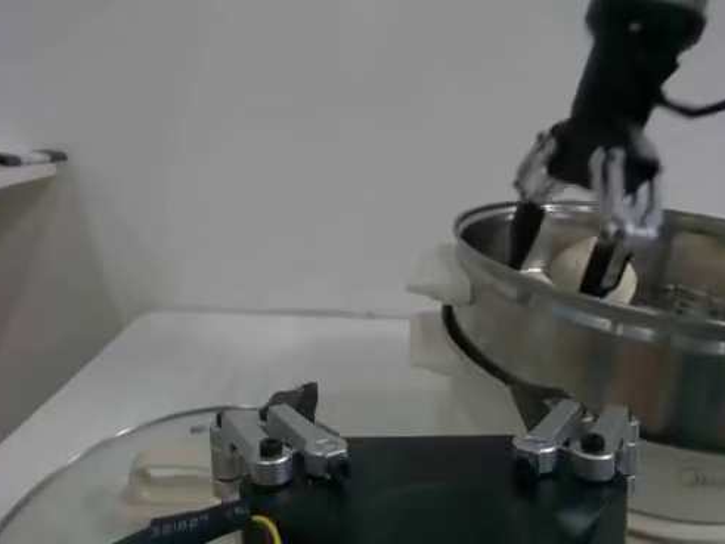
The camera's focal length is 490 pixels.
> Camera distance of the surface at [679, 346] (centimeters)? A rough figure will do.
about 23 cm
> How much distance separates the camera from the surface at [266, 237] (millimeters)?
about 690 mm
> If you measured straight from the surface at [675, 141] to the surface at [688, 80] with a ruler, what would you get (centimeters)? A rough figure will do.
about 7 cm
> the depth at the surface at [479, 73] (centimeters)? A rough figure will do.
about 60 cm
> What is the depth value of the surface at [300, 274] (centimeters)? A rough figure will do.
about 71 cm
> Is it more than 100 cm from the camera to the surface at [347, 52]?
nope
